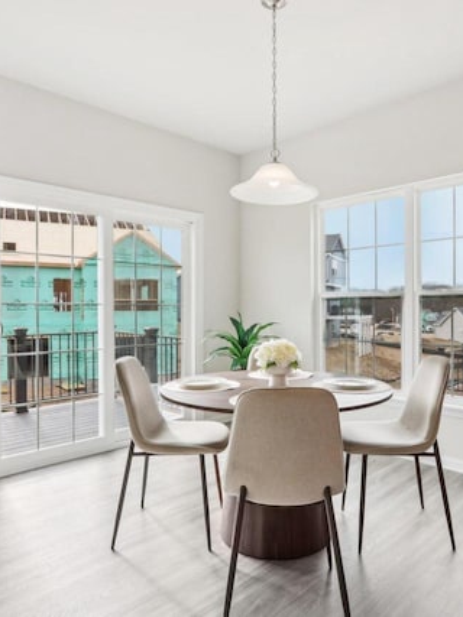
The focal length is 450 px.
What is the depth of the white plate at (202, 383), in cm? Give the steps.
Endpoints: (178, 384), (228, 383)
Actual size ~ 26.6 cm
Apparent size = sqrt((228 - 178)**2 + (384 - 383)**2) = 50 px
Distance = focal length * actual size / apparent size = 450 * 26.6 / 50 = 239.4 cm
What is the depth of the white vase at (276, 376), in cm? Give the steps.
Endpoints: (264, 370), (292, 370)
Actual size ~ 14.5 cm
Apparent size = 292 - 264 = 28 px
Distance = focal length * actual size / apparent size = 450 * 14.5 / 28 = 233.0 cm
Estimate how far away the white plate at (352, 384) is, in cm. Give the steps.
Endpoints: (323, 382), (375, 385)
Actual size ~ 28.5 cm
Apparent size = sqrt((375 - 323)**2 + (385 - 382)**2) = 52 px
Distance = focal length * actual size / apparent size = 450 * 28.5 / 52 = 246.6 cm
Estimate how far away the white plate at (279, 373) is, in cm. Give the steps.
Endpoints: (248, 372), (312, 374)
Actual size ~ 39.4 cm
Apparent size = sqrt((312 - 248)**2 + (374 - 372)**2) = 64 px
Distance = focal length * actual size / apparent size = 450 * 39.4 / 64 = 277.0 cm
